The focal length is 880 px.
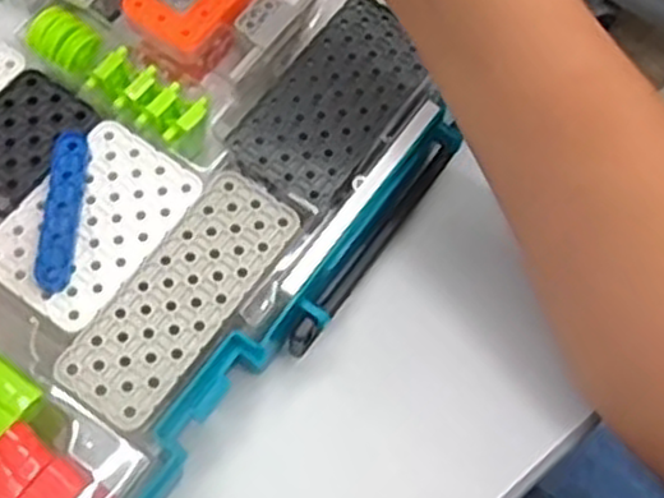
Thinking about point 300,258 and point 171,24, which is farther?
point 171,24

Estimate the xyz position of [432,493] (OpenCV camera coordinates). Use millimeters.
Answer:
(39, 95, 345)

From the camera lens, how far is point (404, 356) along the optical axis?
0.358m

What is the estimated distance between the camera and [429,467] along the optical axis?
34.8cm

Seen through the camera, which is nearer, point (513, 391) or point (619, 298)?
point (619, 298)

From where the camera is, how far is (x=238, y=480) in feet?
1.098

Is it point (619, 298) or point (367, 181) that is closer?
point (619, 298)

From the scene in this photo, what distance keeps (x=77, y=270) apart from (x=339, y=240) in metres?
0.097

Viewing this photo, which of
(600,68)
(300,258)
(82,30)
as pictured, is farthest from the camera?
(82,30)

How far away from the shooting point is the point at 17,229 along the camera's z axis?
1.051 ft

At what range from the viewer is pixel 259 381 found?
1.134 feet

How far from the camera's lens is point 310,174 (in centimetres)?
35.4

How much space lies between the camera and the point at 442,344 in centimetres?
35.9

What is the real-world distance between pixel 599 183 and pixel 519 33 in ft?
0.186

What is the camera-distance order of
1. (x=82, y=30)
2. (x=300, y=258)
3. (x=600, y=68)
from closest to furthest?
(x=600, y=68), (x=300, y=258), (x=82, y=30)

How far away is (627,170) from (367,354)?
124 mm

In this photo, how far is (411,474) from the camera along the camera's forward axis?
34.6 centimetres

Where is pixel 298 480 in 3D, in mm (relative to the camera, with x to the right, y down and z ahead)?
(-13, 89, 339)

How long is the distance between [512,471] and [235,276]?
0.134 meters

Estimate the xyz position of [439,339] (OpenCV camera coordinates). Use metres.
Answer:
(0.044, 0.036, 0.360)

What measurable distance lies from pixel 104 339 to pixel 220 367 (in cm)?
4.2

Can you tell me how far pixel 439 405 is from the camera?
0.354 metres
